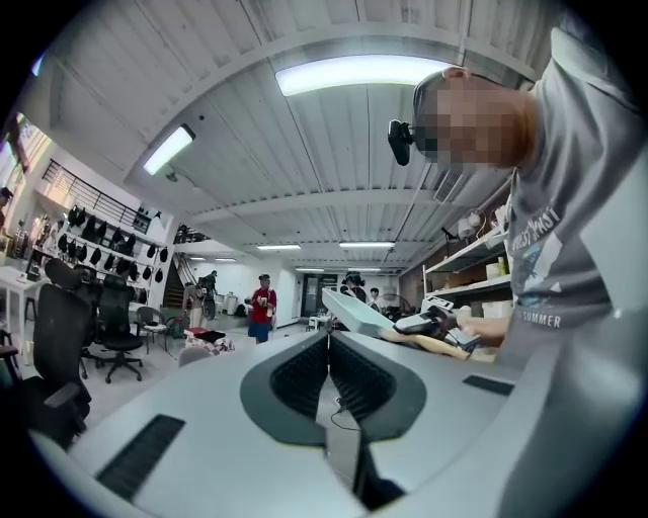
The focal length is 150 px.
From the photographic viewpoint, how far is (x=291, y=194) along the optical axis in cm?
243.2

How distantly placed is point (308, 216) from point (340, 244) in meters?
0.97

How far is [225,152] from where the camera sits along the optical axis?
1.52m

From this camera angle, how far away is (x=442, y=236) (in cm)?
303.0

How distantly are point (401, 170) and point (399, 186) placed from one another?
0.32m

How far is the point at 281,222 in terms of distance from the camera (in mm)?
3355

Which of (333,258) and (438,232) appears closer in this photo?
(438,232)

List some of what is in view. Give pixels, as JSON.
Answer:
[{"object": "pan", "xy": [354, 312]}]

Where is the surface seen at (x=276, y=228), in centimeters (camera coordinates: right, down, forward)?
(-122.5, -74.5, 366.8)

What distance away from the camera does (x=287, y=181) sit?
2132mm

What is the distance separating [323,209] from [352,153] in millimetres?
1312

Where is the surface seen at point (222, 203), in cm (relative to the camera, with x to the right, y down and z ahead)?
(-206.4, -107.9, 260.8)

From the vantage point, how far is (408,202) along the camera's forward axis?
1.99 metres

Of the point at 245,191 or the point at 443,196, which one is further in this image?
the point at 245,191

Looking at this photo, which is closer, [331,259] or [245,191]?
[245,191]

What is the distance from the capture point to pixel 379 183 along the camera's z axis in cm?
204.2

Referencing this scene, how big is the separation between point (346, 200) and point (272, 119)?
143.2 cm

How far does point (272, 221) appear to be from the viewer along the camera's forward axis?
10.906 feet
